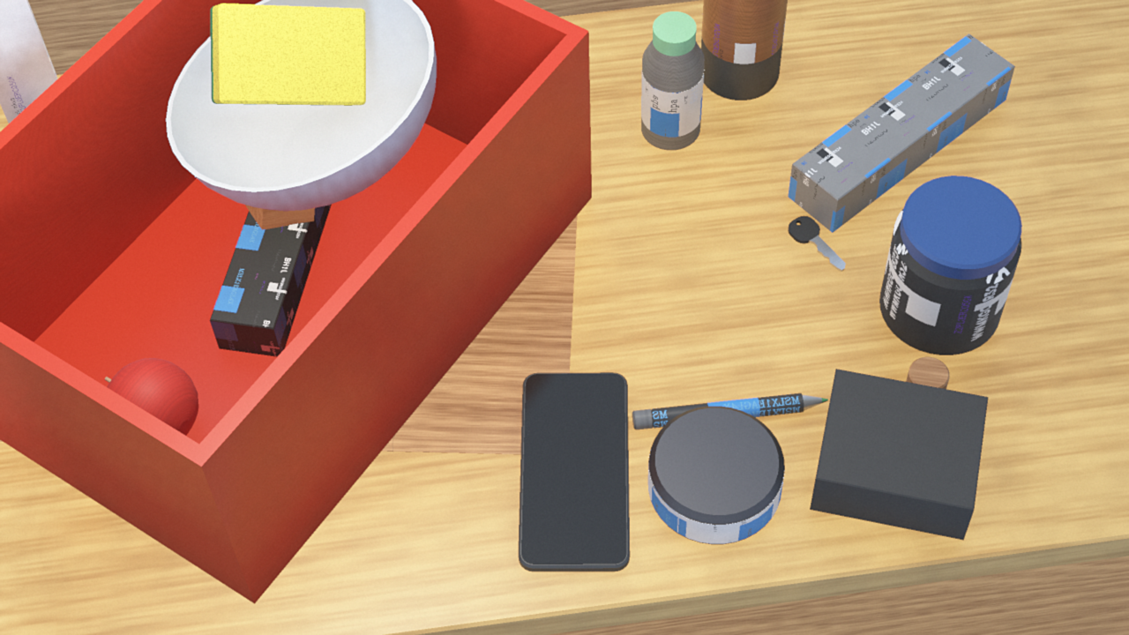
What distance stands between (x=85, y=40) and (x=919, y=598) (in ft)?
4.795

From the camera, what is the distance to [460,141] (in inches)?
50.95

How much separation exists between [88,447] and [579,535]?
11.91 inches

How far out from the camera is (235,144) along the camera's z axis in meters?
1.175

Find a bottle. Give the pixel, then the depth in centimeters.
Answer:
(672,83), 122.9 centimeters

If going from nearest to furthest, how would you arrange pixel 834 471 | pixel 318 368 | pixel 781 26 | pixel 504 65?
pixel 318 368, pixel 834 471, pixel 504 65, pixel 781 26

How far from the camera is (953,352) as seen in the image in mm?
1171

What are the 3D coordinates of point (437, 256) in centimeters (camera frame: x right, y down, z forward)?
(-7.8, -3.8, 108.5)

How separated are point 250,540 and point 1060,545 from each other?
498 mm

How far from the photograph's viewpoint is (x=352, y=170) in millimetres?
1072

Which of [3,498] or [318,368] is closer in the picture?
[318,368]

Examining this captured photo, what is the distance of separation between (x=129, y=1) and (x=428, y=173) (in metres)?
1.550

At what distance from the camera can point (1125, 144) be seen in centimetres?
128.2

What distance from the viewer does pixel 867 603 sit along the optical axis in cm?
207.9

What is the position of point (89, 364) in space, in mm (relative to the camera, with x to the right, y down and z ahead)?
(-320, 32, 1190)

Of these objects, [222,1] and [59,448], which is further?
[222,1]

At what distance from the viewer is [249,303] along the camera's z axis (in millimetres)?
1172

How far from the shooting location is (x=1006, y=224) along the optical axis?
3.663 feet

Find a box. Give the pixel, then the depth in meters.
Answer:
[900,132], 1.243 meters
